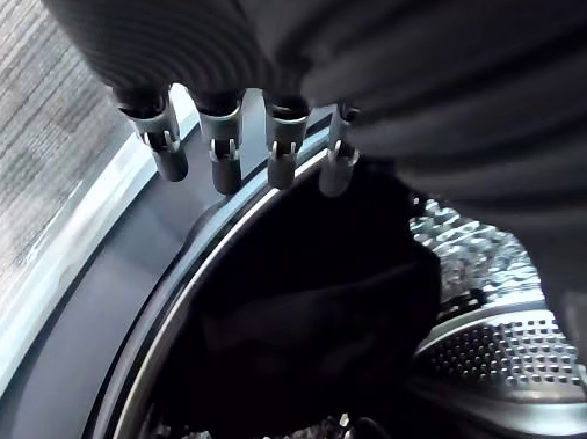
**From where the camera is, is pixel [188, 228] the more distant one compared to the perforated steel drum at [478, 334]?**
no

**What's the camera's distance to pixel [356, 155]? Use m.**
That's 0.121 meters.

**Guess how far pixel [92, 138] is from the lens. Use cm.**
I'd estimate 45.9 centimeters.

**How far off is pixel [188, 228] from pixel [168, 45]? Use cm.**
Approximately 16.1 centimeters.

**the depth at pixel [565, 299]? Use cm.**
Roughly 8.6 centimeters.

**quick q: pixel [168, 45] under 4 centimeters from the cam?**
no

